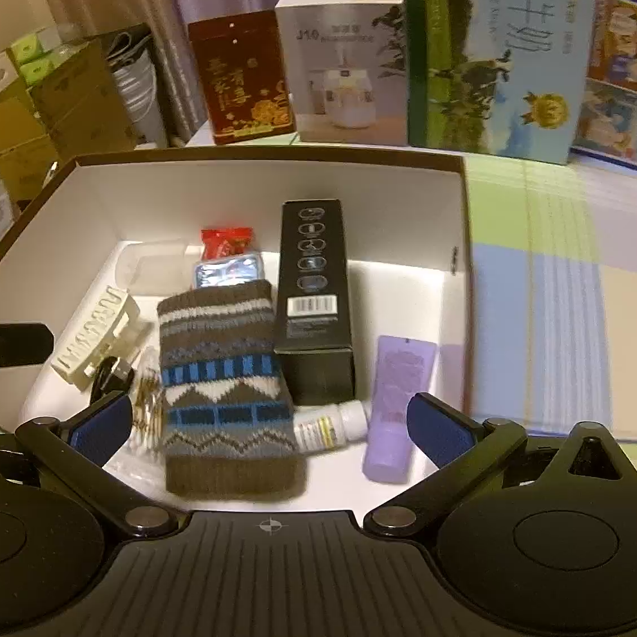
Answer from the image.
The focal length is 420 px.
**Question:** I'd like the real length of the knitted sock, please.
**Answer:** About 14.3 centimetres, I think.

